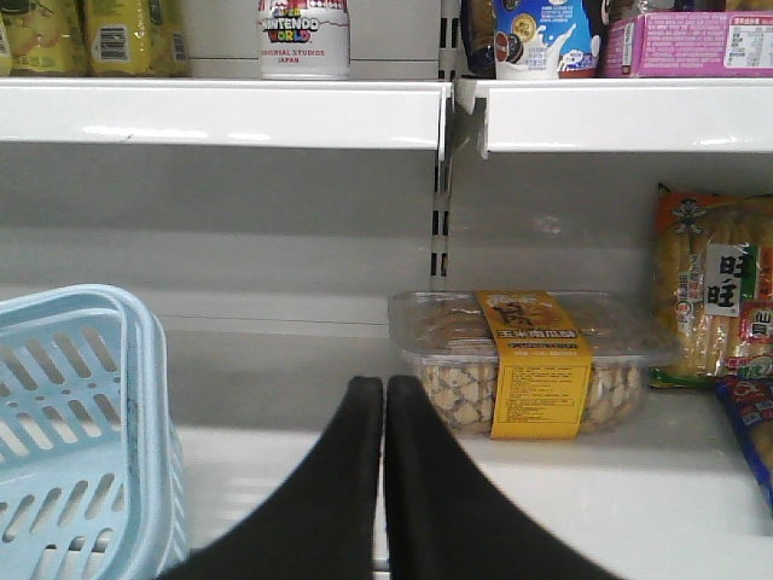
1. fingers -> the basket: lateral, vertical, depth?
[A] 231 mm to the left; 230 mm up; 295 mm forward
[B] 231 mm to the right; 230 mm down; 295 mm forward
[C] 231 mm to the left; 230 mm down; 295 mm forward
[D] 231 mm to the right; 230 mm up; 295 mm forward
[C] 231 mm to the left; 230 mm down; 295 mm forward
2. How far forward of the tool tip is the yellow label @ (546, 357), along the tool axis?
[A] 312 mm
[B] 176 mm
[A] 312 mm
3. Figure out whether the yellow label @ (546, 357) lies left or right of the hand.
[A] left
[B] right
[B] right
